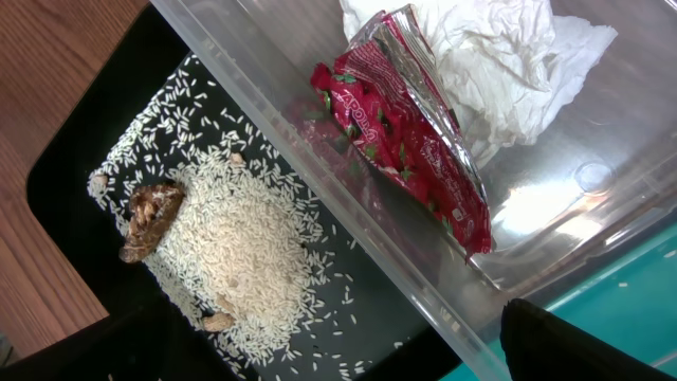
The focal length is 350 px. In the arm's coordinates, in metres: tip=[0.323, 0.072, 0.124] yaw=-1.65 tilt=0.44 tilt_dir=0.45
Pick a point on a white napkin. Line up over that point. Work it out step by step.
White napkin: pixel (518, 54)
Going straight down, the gripper lands at: (384, 230)
Error right in the image ≈ 0.066 m
Error up in the image ≈ 0.094 m
Image right, in the arm's axes = (cos(yaw), sin(yaw)) = (cos(-1.65), sin(-1.65)) = (-0.079, -0.997)
Image up, in the arm's axes = (-sin(yaw), cos(yaw)) = (0.997, -0.079)
Move = error right · image right + error up · image up = 0.066 · (-0.079, -0.997) + 0.094 · (0.997, -0.079) = (0.089, -0.073) m
New position = tip + move = (0.323, 0.072) + (0.089, -0.073) = (0.412, -0.001) m
Length of the move = √(0.089² + (-0.073)²) = 0.115 m
Already lined up (within 0.02 m)? 0.115 ≥ 0.02, so no
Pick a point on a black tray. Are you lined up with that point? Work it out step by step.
Black tray: pixel (151, 51)
Going straight down, the gripper lands at: (384, 230)
Error right in the image ≈ -0.155 m
Error up in the image ≈ 0.115 m
Image right, in the arm's axes = (cos(yaw), sin(yaw)) = (cos(-1.65), sin(-1.65)) = (-0.079, -0.997)
Image up, in the arm's axes = (-sin(yaw), cos(yaw)) = (0.997, -0.079)
Move = error right · image right + error up · image up = -0.155 · (-0.079, -0.997) + 0.115 · (0.997, -0.079) = (0.127, 0.145) m
New position = tip + move = (0.323, 0.072) + (0.127, 0.145) = (0.450, 0.217) m
Length of the move = √(0.127² + 0.145²) = 0.193 m
Lined up (within 0.02 m)? 0.193 ≥ 0.02, so no
